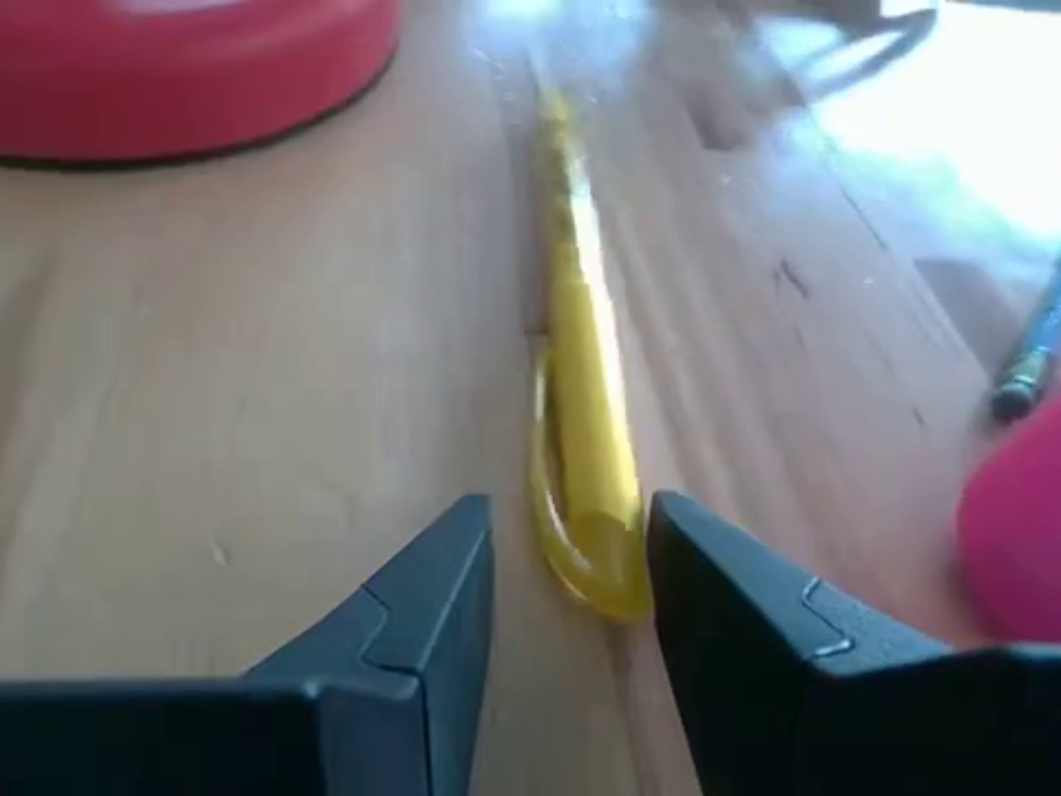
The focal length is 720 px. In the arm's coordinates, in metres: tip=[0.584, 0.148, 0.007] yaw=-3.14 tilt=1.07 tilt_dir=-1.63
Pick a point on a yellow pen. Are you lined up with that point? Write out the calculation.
Yellow pen: at (589, 522)
Spot straight below the gripper: (564, 522)
Error right in the picture: about 0.002 m
Error up in the picture: about -0.003 m
Picture right, in the arm's axes = (cos(yaw), sin(yaw)) = (cos(-3.14), sin(-3.14)) = (-1.000, -0.002)
Picture up, in the arm's axes = (-sin(yaw), cos(yaw)) = (0.002, -1.000)
Move = error right * picture right + error up * picture up = 0.002 * (-1.000, -0.002) + (-0.003) * (0.002, -1.000) = (-0.002, 0.003) m
New position = tip + move = (0.584, 0.148) + (-0.002, 0.003) = (0.582, 0.151) m
Length of the move = sqrt((-0.002)^2 + 0.003^2) = 0.004 m
Lined up (within 0.02 m)? 0.004 < 0.02, so yes
